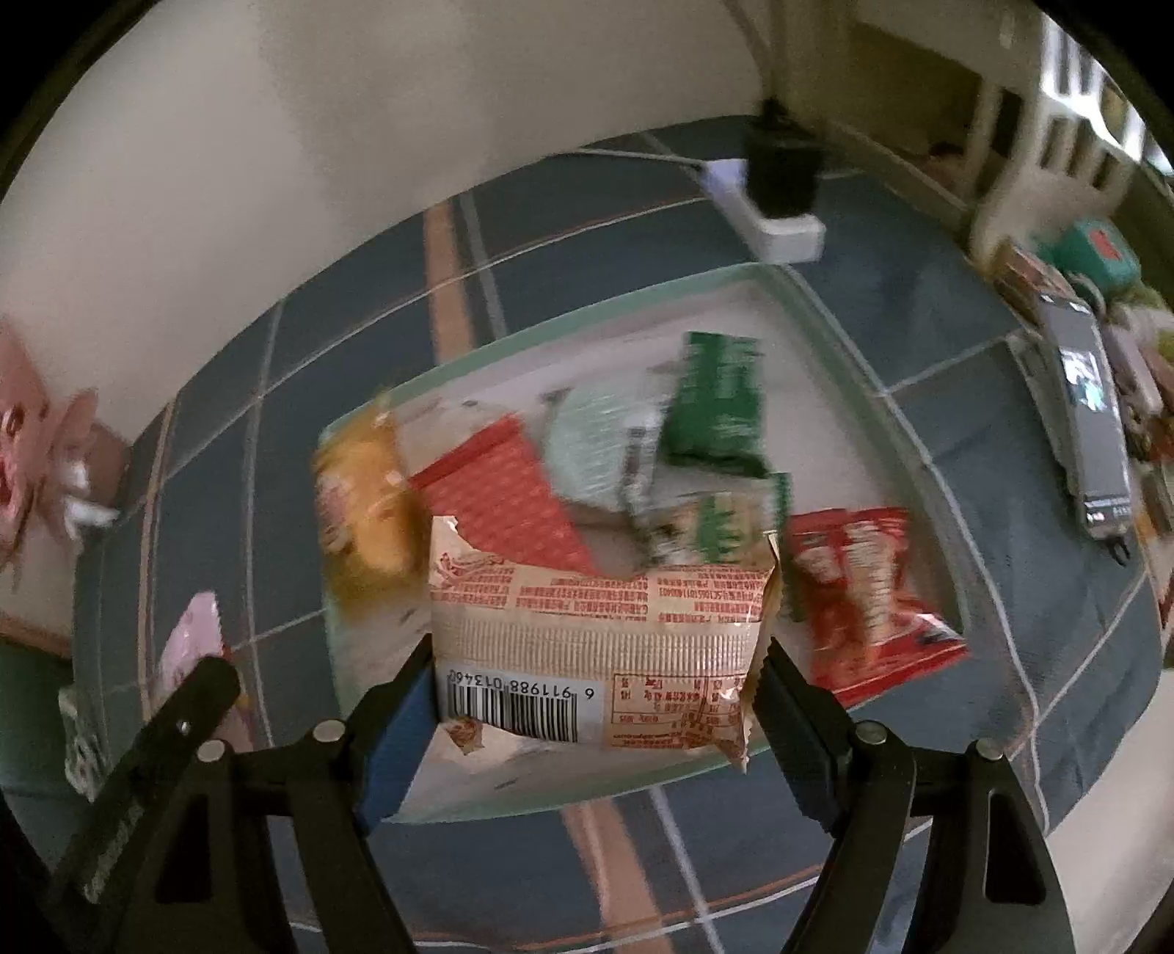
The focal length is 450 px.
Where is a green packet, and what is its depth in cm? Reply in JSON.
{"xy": [715, 412], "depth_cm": 20.2}
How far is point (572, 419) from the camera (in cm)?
21.0
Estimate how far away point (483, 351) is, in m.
0.24
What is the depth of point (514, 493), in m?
0.19
